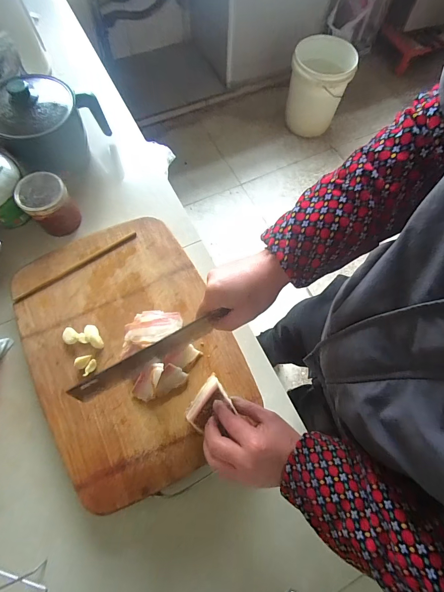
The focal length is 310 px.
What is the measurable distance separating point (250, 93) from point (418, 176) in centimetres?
182.7

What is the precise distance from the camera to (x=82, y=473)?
43.5 cm

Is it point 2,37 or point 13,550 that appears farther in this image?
point 2,37

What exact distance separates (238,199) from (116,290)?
1.142 meters

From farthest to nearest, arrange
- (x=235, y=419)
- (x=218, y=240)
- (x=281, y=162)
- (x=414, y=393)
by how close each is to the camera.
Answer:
(x=281, y=162) → (x=218, y=240) → (x=235, y=419) → (x=414, y=393)

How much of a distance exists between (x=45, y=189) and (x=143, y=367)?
37.0 centimetres

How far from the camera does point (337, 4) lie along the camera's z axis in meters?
1.986

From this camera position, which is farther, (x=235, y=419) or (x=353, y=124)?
(x=353, y=124)

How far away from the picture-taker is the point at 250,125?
168.0 cm

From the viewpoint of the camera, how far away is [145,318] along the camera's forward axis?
1.639ft

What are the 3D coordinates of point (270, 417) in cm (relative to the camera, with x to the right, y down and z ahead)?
(6.2, 15.5, 40.0)

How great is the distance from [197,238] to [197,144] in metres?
1.258

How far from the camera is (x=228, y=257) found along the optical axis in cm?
141.6

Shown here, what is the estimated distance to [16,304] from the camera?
0.523 meters

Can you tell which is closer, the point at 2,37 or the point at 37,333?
the point at 37,333

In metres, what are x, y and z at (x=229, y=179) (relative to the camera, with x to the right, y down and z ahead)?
(0.037, -0.594, 1.596)

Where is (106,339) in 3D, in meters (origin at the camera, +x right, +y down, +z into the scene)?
(-0.187, 0.071, 0.507)

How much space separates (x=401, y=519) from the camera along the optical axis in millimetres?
289

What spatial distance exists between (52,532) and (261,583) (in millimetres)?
304

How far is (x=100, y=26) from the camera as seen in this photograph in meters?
1.548

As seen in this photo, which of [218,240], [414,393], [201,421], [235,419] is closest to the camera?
[414,393]

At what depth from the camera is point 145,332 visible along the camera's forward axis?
1.557 ft

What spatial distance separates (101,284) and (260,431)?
35.6 cm
